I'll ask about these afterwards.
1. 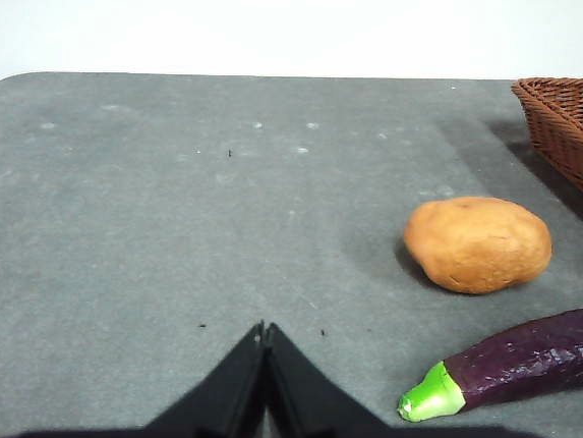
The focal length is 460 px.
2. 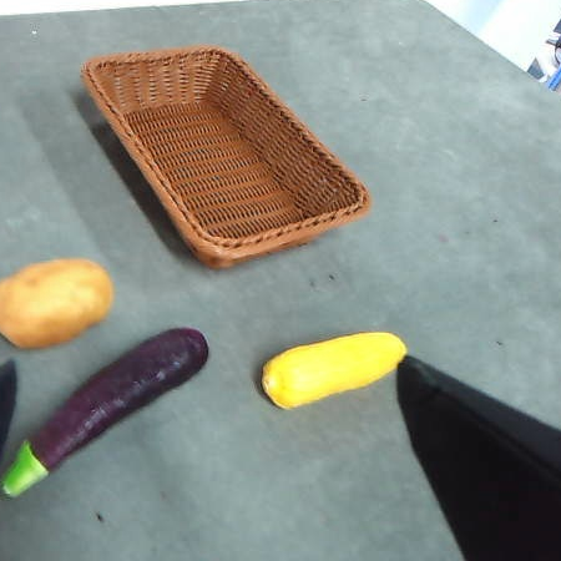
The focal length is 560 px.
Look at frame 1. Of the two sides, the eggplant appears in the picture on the right.
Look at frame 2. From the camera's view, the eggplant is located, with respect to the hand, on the left.
